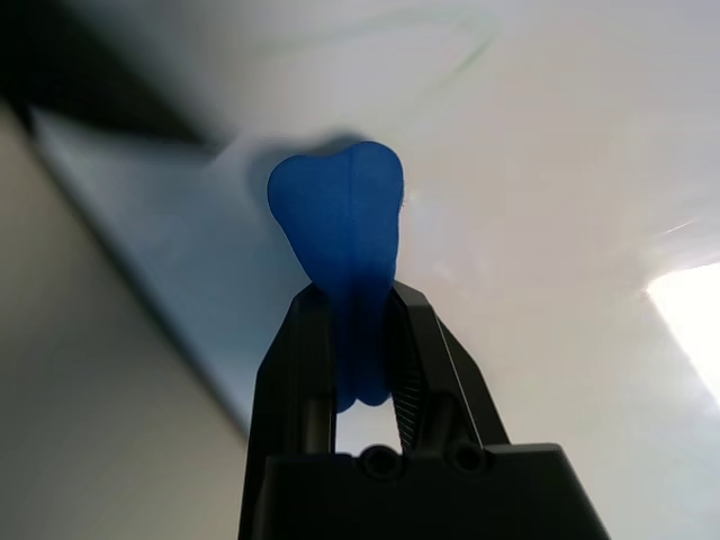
Query: From this vantage point, how far off is the eraser at <342, 242>? Measure in metres. Round it.
Result: 0.12 m
Query: Could you estimate how far the surface at <407, 45> is from the camera? Measure in metres. Round it.
Result: 0.12 m
Query: In this picture, how far from the camera is the surface at <326, 281>? Measure in metres. Round it.
Result: 0.12 m
Query: I want to know how far the surface at <322, 315> is from the camera. Measure in metres. Round it.
Result: 0.10 m
